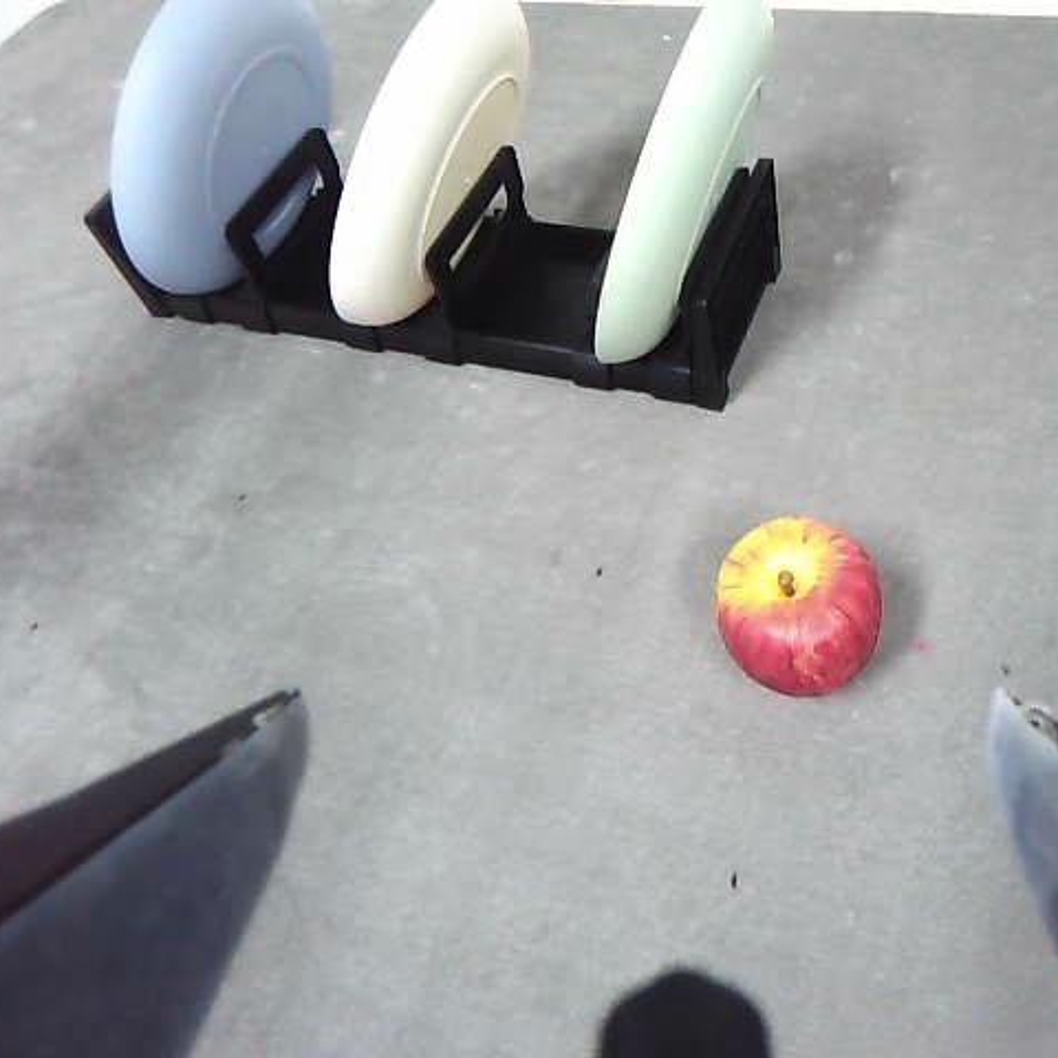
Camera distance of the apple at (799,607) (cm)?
40 cm
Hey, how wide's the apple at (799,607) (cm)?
7 cm
